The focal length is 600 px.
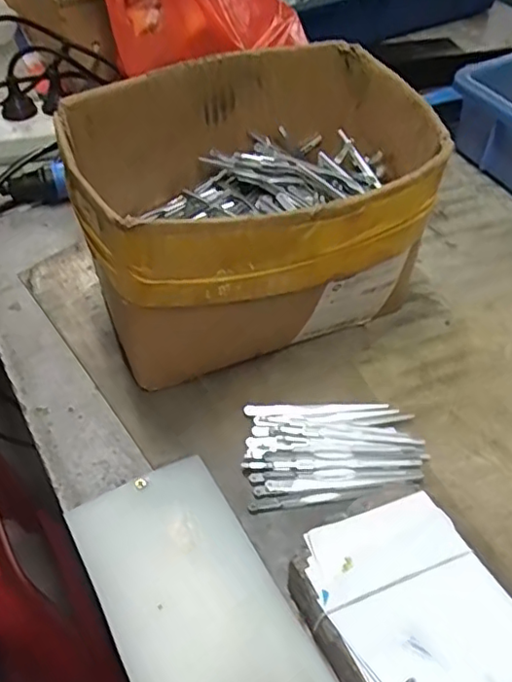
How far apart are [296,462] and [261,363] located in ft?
0.313

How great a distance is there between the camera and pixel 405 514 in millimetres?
340

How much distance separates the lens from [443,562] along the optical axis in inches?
12.65

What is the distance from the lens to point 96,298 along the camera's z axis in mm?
507

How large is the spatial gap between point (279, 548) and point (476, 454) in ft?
0.505

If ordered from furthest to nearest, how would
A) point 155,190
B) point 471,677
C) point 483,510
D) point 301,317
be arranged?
1. point 155,190
2. point 301,317
3. point 483,510
4. point 471,677

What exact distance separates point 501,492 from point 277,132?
1.061 feet

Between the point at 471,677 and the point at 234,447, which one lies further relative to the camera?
the point at 234,447

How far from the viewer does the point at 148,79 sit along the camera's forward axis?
0.427 meters

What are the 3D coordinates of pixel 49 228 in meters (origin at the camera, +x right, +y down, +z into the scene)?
(-0.198, -0.108, 0.578)

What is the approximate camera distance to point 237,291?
375 millimetres

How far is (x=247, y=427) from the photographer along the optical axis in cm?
42.1

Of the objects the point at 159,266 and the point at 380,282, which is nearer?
the point at 159,266

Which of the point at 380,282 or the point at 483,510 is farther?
the point at 380,282

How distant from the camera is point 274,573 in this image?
353mm

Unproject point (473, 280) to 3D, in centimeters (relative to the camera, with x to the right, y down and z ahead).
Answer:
(18.9, -5.2, 53.2)

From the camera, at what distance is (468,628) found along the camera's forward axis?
0.301 m

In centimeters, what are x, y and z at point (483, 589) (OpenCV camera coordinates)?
(11.9, 13.0, 31.5)

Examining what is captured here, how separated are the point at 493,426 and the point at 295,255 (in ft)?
0.649

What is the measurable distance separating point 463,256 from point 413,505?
0.289 meters

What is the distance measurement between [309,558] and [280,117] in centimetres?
34.3

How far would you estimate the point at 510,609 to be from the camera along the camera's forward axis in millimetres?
311

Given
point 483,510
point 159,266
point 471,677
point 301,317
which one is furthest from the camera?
point 301,317
